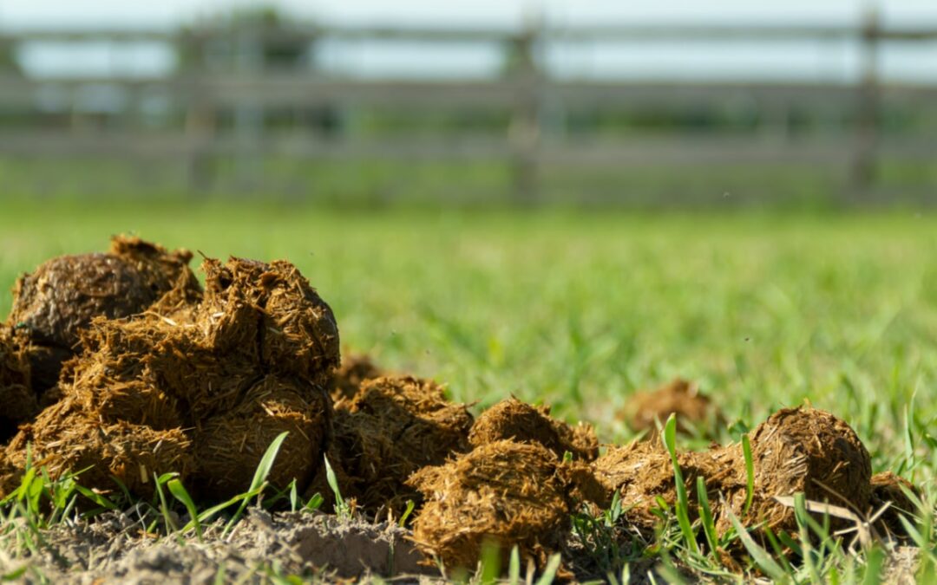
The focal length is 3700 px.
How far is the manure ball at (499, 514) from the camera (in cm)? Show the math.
Edge pixels: (413, 519), (569, 518)
Real size ≈ 7.5 cm
Size in the image = √((569 - 413)² + (519 - 518)²) = 156 px
Distance from the camera = focal length · real size / size in the image = 3700 · 7.5 / 156 = 177.9 cm
